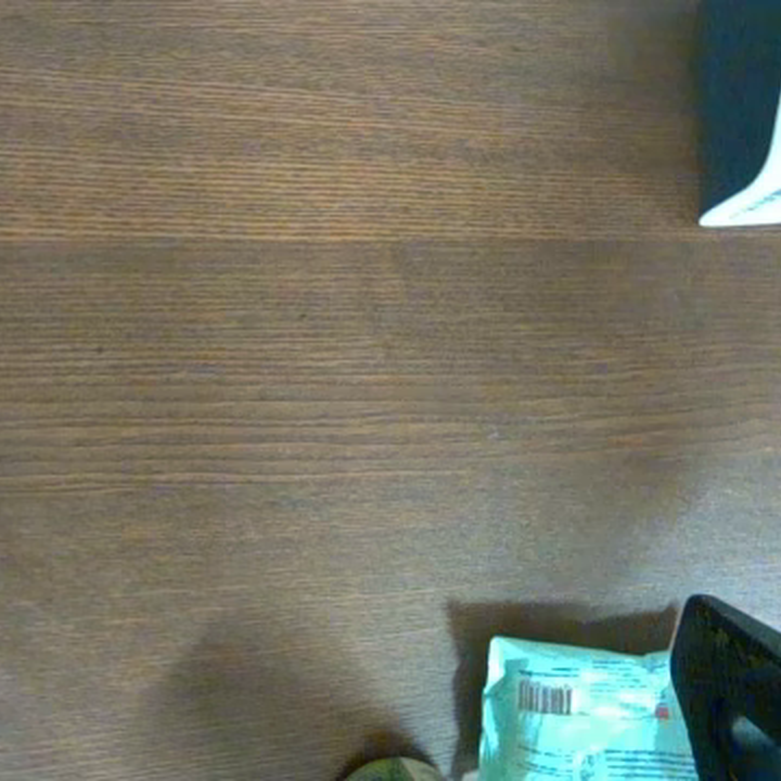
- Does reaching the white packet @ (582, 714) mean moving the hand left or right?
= right
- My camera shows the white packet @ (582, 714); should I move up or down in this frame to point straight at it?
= down
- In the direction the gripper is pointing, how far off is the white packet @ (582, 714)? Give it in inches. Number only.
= 5.6
